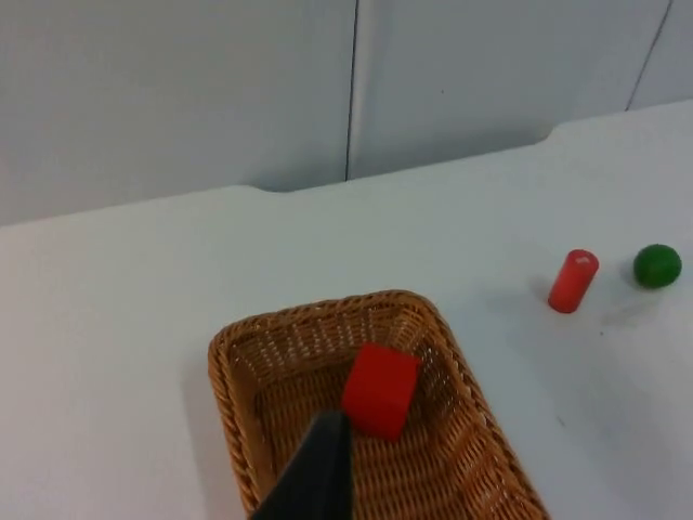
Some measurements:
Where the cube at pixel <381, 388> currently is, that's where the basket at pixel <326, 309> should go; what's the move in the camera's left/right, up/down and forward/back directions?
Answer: Right 42 mm; down 54 mm; back 52 mm
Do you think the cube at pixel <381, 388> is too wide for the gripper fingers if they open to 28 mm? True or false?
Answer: True
